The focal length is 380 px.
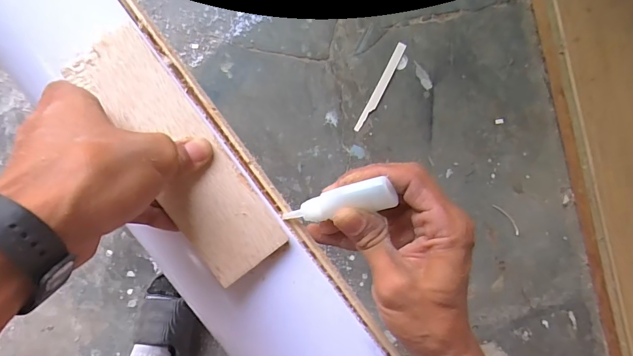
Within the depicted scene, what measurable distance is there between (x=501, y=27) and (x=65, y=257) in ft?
3.58

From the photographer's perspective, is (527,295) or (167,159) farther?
(527,295)

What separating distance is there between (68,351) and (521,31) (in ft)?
4.31

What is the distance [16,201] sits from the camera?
14.8cm

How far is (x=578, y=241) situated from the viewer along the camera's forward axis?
3.197 feet

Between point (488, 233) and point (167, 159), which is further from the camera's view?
point (488, 233)

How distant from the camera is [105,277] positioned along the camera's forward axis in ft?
2.70

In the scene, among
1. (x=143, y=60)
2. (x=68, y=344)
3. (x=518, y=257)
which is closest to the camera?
(x=143, y=60)

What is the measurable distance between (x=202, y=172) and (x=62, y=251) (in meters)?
0.11

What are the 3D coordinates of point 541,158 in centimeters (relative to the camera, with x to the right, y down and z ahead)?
(59.0, -5.0, 98.7)

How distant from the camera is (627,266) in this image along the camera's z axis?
3.112 ft

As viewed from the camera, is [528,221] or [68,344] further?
[528,221]

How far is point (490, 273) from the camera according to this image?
97.1 cm

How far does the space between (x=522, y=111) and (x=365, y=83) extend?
42.5 centimetres

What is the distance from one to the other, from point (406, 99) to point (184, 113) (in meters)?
0.76

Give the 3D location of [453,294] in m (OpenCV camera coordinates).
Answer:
(0.083, 0.071, 0.228)

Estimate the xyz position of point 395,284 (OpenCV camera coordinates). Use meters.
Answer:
(0.048, 0.064, 0.227)

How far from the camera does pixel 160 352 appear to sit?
73.8 centimetres

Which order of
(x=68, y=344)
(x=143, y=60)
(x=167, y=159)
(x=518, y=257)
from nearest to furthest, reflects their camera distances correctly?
(x=167, y=159) → (x=143, y=60) → (x=68, y=344) → (x=518, y=257)

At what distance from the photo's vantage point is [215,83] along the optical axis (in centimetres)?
87.1

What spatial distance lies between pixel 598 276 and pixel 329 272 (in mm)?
1013

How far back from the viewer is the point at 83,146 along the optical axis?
0.17m

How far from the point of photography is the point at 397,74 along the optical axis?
930 mm
